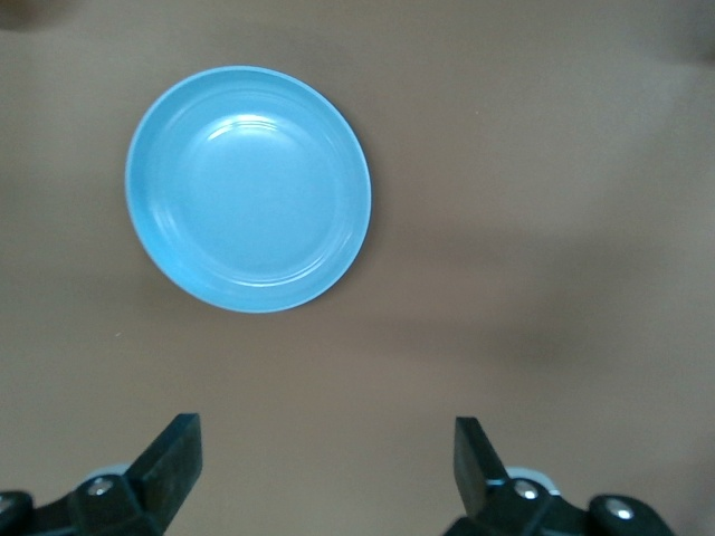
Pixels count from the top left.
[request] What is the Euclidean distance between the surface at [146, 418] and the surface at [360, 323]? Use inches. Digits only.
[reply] 9.5
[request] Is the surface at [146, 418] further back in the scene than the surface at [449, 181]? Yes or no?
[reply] Yes.
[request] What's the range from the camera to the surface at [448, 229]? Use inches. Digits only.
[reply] 15.0
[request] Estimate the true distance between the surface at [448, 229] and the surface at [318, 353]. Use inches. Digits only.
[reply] 6.6
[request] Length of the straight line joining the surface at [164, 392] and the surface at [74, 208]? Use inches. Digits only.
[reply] 7.6
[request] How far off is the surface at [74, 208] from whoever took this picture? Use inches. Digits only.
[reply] 15.0
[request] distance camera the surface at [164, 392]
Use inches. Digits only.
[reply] 16.9
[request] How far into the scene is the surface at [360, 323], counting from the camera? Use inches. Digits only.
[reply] 16.0
